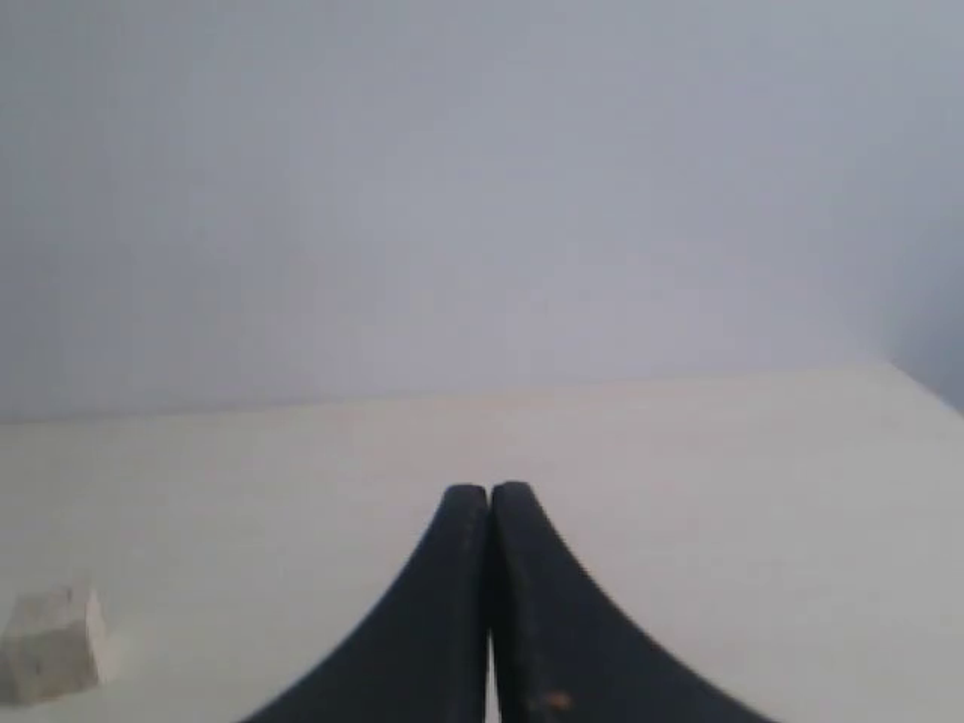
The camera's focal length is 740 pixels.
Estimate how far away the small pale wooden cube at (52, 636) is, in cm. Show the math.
True size ≈ 5.4 cm
Opposite edges: (42, 594), (67, 693)
Size in the image = √((67 - 42)² + (693 - 594)²) = 102 px
Depth = focal length × true size / size in the image = 740 × 5.4 / 102 = 39.2 cm
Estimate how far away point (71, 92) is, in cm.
61.4
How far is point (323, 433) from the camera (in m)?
0.649
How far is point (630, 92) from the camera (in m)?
0.629
